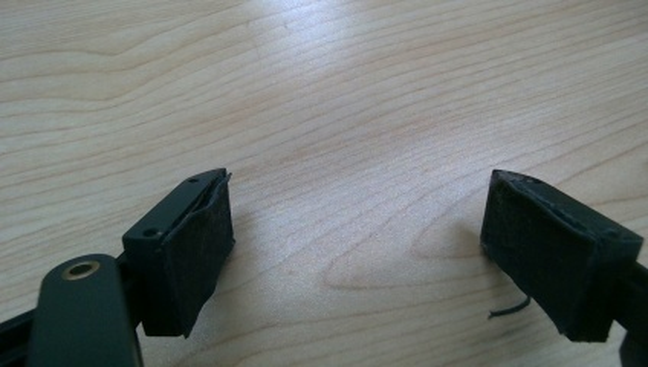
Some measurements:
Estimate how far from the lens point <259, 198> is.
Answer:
around 4.4 in
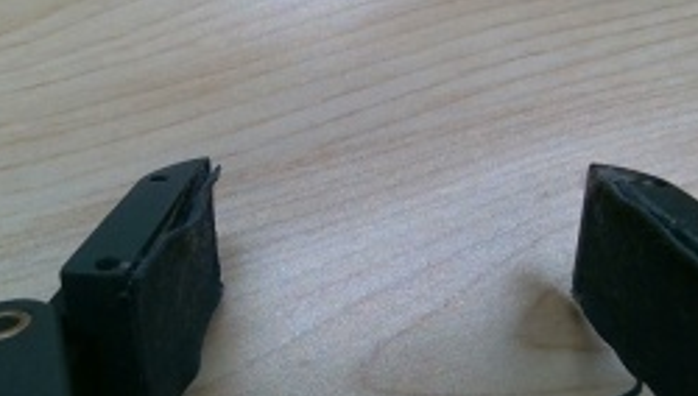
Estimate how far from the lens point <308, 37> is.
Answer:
around 5.4 in
